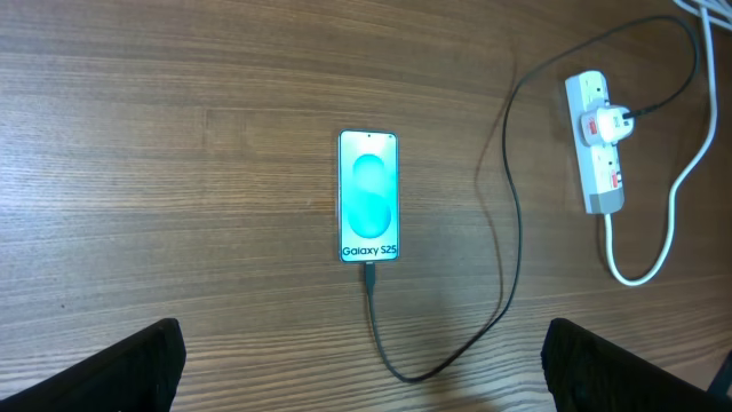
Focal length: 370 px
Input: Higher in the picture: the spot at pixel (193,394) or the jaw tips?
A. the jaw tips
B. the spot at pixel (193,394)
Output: A
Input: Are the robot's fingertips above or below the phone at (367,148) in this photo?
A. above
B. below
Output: B
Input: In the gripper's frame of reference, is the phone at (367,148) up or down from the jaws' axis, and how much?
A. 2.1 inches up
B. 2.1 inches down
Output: B
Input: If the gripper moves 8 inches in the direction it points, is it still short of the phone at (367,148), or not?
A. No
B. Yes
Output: B
